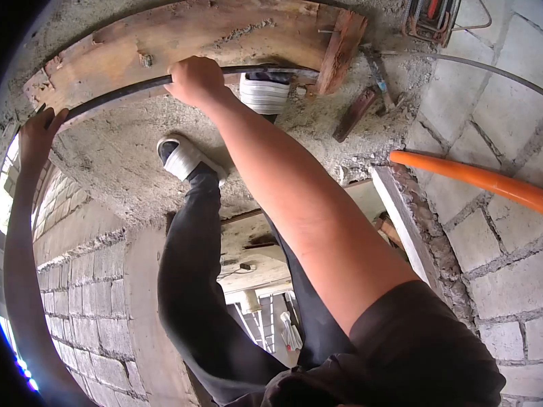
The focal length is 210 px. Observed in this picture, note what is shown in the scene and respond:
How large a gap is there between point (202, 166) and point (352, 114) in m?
0.50

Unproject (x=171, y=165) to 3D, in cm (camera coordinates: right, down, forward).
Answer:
(-30.9, -11.5, 57.9)

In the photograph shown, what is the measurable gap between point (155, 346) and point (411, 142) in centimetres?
132.1

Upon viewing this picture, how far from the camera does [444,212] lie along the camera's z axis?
2.001ft

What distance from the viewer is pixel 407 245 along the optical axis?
2.235 ft

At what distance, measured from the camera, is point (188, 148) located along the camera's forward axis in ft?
1.90

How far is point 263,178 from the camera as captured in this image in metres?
0.23

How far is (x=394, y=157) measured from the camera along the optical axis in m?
0.83

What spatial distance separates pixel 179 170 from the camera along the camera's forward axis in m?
0.58

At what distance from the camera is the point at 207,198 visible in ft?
1.73

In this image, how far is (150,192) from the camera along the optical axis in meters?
0.71

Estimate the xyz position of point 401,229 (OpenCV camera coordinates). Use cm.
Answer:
(51.7, 10.7, 71.5)

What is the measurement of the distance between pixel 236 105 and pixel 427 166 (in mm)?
784

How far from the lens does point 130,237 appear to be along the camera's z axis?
2.715 ft

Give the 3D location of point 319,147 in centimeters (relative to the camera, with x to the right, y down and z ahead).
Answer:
(17.0, -20.7, 72.8)

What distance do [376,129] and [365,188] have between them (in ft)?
2.31
